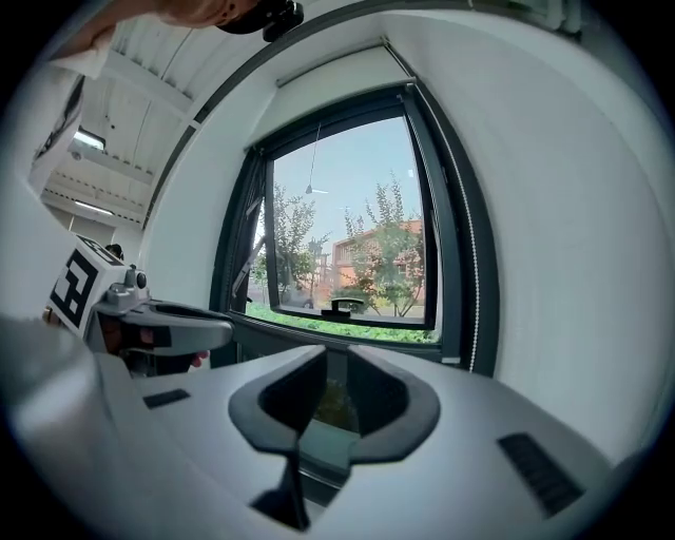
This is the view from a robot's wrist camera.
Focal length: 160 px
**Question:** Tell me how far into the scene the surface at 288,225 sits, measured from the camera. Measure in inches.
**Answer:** About 26.2 in.

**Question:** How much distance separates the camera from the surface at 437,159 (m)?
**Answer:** About 0.281 m.

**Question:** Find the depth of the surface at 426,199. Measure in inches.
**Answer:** About 16.4 in.

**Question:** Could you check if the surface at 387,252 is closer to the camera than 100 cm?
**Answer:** Yes.

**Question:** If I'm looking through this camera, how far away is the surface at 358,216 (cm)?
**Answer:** About 53.4 cm.

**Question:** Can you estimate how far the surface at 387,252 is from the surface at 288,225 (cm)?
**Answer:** About 43.3 cm.

